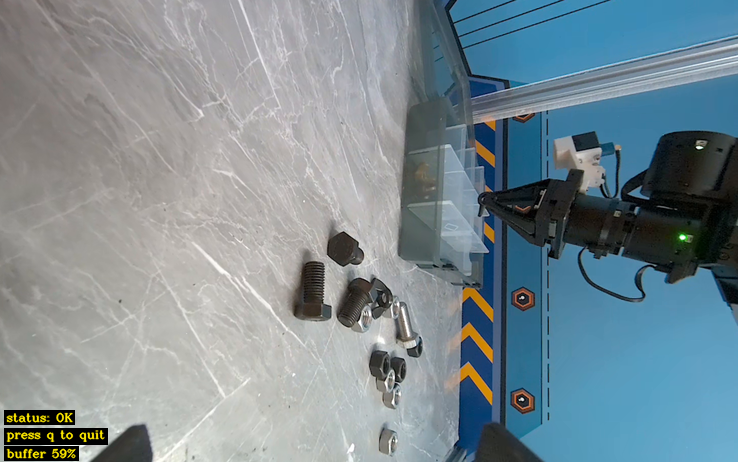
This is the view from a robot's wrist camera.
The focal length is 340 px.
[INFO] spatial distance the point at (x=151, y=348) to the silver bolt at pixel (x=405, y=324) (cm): 30.7
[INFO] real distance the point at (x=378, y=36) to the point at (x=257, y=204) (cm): 26.5
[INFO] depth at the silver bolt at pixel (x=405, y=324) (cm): 41.2
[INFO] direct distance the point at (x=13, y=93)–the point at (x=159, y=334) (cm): 10.5
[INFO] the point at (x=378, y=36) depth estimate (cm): 38.9
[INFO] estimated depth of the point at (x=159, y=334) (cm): 14.9
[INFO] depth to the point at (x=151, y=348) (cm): 14.5
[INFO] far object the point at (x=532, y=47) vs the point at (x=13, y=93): point at (x=532, y=47)
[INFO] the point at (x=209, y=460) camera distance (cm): 17.2
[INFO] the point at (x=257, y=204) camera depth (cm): 21.3
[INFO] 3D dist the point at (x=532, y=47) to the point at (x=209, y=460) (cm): 79.8
